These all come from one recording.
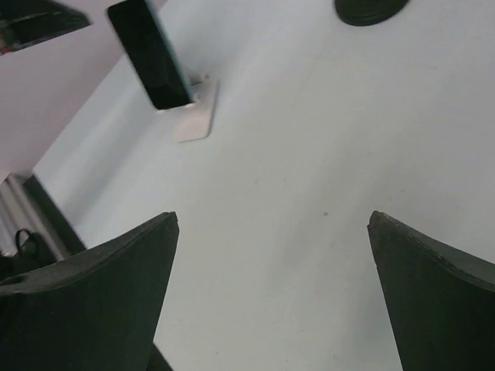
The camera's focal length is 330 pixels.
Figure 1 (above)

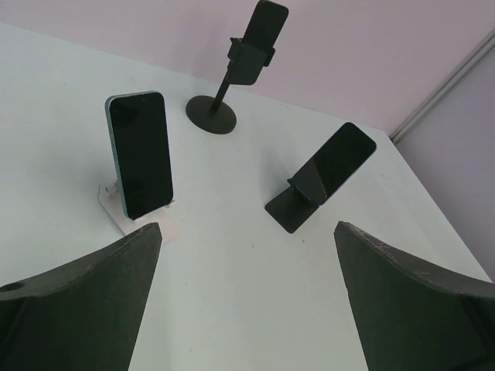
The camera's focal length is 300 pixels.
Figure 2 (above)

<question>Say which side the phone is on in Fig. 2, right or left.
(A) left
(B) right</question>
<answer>(A)</answer>
